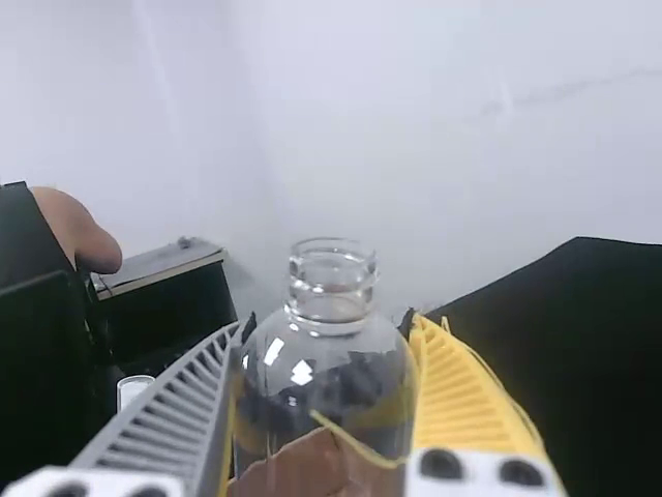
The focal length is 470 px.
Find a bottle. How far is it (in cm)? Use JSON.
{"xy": [325, 380], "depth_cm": 10.6}
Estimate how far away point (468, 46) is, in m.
0.823
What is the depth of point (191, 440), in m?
0.086
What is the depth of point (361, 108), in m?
1.042
